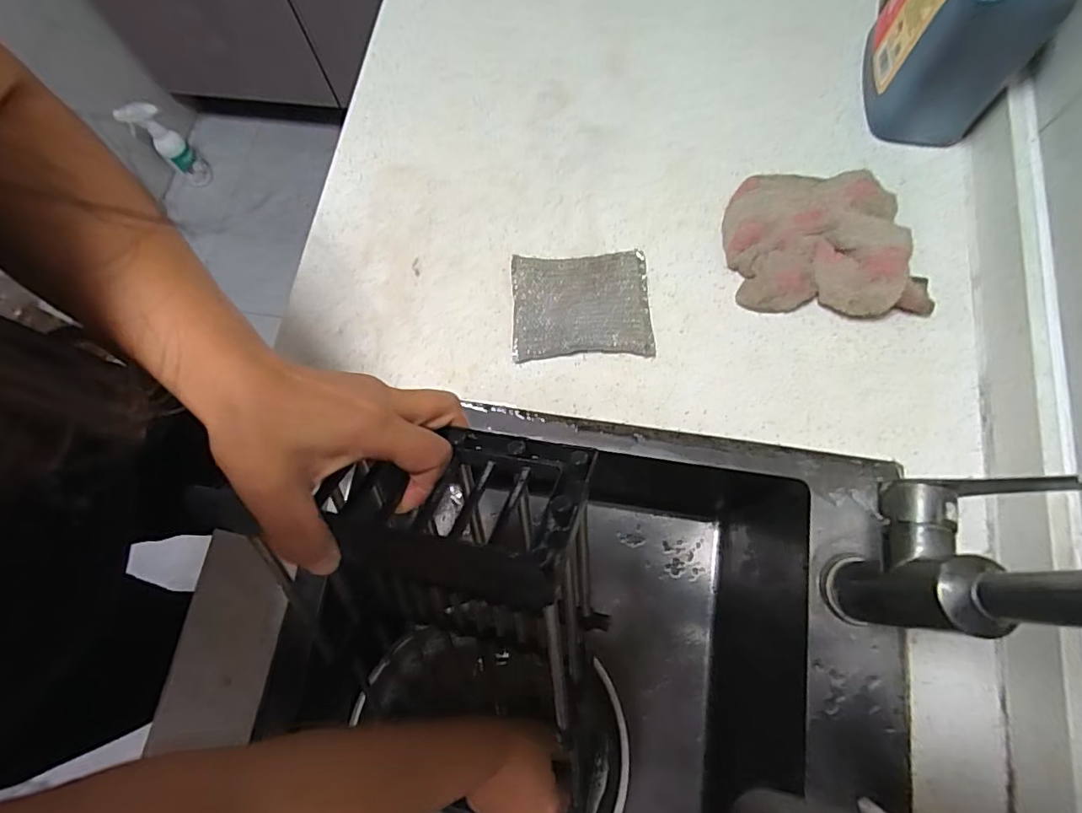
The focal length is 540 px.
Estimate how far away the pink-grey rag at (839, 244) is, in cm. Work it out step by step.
Endpoints: (722, 244), (912, 244)
Physical size ≈ 15.2 cm
Size in pixels = 912 - 722 = 190 px
Depth = focal length × physical size / size in pixels = 540 × 15.2 / 190 = 43.2 cm
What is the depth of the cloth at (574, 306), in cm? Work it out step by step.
Endpoints: (512, 306), (649, 306)
Physical size ≈ 11.0 cm
Size in pixels = 649 - 512 = 137 px
Depth = focal length × physical size / size in pixels = 540 × 11.0 / 137 = 43.4 cm
